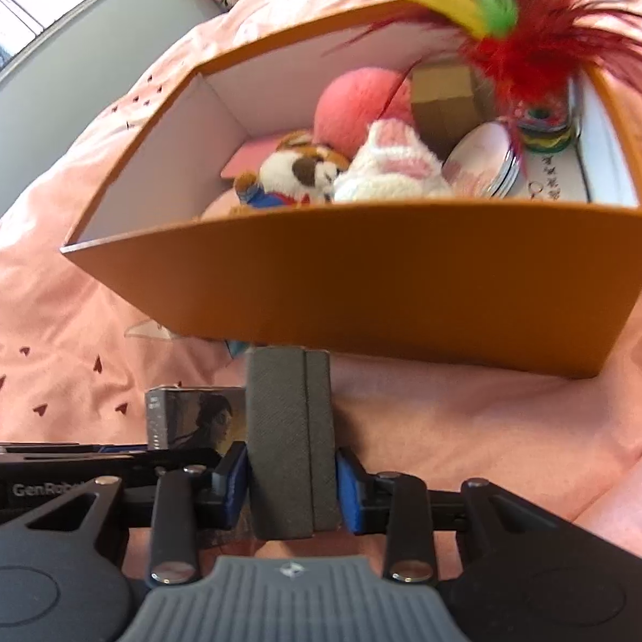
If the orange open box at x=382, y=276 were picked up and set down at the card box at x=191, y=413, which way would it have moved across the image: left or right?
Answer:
left
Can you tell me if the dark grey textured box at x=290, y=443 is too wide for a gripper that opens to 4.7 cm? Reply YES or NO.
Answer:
NO
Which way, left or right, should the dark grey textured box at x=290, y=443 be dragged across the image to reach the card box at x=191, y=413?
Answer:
left
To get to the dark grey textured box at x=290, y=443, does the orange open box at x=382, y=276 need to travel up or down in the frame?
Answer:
down
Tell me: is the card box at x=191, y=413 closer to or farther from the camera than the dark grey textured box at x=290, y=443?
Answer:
farther
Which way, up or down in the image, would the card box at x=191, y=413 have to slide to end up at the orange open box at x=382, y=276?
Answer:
up
